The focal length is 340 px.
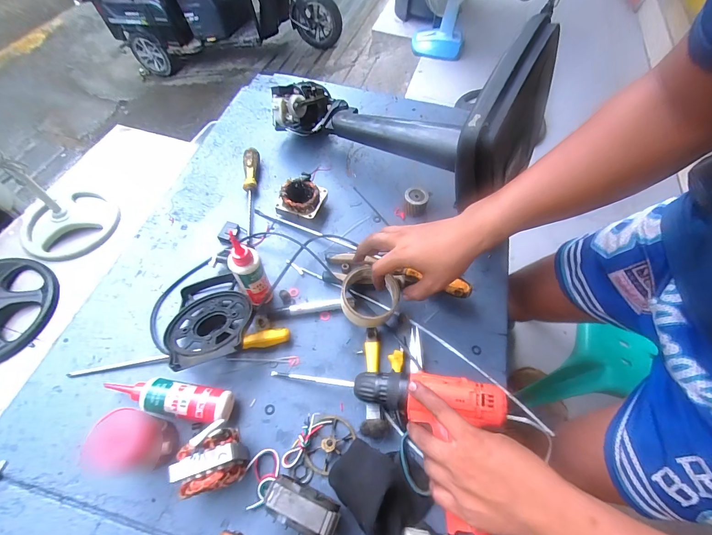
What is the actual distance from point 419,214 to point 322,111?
0.298 m

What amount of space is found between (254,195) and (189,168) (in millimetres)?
157

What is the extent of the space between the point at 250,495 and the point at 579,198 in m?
0.501

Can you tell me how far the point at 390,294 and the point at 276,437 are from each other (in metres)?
0.258

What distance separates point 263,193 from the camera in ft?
2.176

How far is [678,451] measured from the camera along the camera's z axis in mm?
430

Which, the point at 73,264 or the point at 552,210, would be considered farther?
the point at 73,264

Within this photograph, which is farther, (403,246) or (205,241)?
(205,241)

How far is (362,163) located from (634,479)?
678mm

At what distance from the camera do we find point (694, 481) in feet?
1.355

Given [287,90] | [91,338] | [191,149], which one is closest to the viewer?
[91,338]

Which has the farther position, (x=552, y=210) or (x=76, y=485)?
(x=76, y=485)

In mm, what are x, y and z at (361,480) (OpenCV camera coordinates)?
(7, 244, 389)

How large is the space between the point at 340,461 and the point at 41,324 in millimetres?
1630

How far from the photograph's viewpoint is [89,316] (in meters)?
0.515

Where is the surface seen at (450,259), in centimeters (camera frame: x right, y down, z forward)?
(11.0, -1.0, 39.7)

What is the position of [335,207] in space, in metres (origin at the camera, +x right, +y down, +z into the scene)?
(-0.039, -0.114, 0.648)

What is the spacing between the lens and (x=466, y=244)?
0.389 metres

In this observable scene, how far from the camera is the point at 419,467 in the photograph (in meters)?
0.428

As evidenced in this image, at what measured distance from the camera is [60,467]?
1.366ft

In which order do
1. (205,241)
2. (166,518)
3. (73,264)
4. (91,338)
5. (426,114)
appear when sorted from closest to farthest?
(166,518), (91,338), (205,241), (426,114), (73,264)

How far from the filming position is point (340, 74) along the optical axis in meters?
2.390

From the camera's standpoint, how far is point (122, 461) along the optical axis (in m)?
0.344
